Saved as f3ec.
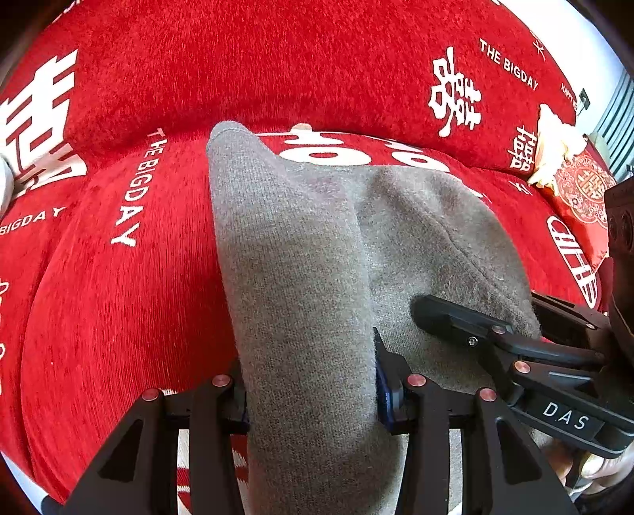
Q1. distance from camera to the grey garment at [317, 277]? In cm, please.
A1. 9.2 centimetres

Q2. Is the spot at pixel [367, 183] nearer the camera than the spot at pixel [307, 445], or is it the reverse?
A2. the spot at pixel [307, 445]

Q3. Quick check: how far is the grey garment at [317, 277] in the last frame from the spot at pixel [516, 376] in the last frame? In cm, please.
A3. 8.6 centimetres

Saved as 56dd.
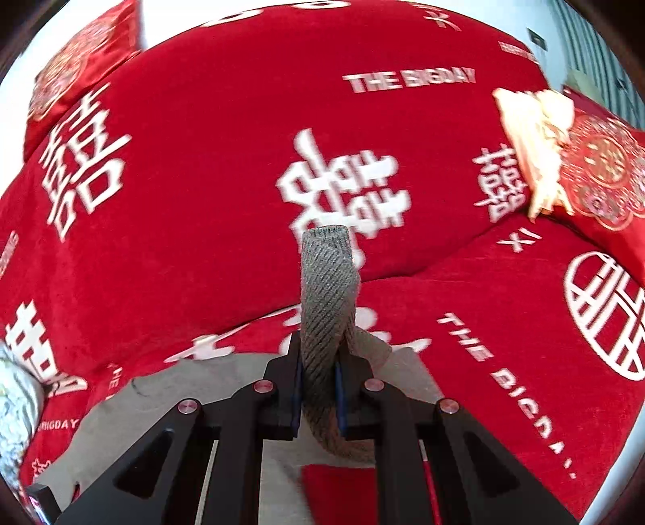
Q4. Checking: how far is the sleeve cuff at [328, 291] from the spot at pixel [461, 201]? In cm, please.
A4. 40.8 centimetres

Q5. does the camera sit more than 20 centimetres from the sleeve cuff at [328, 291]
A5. no

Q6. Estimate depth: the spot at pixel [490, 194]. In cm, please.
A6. 37.3 centimetres

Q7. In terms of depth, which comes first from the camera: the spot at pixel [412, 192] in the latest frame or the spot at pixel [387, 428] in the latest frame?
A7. the spot at pixel [387, 428] in the latest frame

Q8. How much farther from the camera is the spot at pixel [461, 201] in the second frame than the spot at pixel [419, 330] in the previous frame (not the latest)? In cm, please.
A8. 25.6 centimetres

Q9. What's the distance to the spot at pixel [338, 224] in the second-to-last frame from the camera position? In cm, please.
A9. 10.7 centimetres

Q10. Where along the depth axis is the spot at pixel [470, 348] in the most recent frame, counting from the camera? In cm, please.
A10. 26.8 centimetres

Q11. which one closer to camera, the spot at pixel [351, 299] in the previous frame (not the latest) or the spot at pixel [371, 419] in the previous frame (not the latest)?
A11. the spot at pixel [371, 419] in the previous frame (not the latest)

